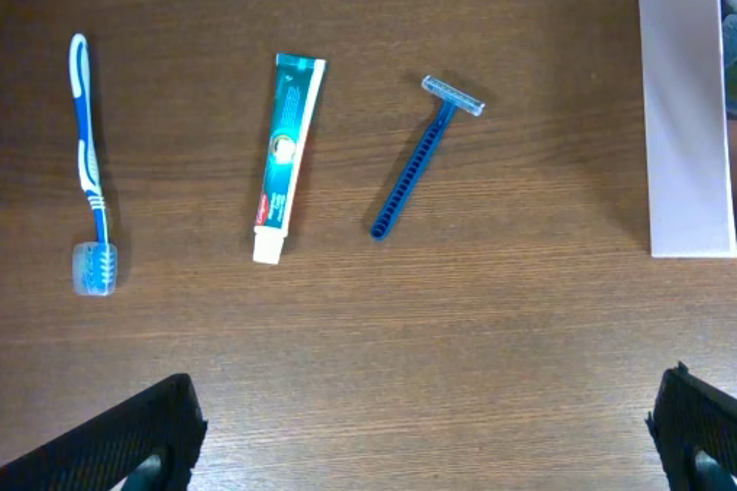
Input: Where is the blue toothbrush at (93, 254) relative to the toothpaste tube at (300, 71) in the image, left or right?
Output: Left
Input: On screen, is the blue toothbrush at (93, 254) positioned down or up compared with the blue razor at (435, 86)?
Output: Down
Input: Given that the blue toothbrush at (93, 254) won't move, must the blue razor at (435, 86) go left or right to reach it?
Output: Left
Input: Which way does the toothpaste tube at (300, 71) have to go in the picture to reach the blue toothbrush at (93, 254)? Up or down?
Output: Down
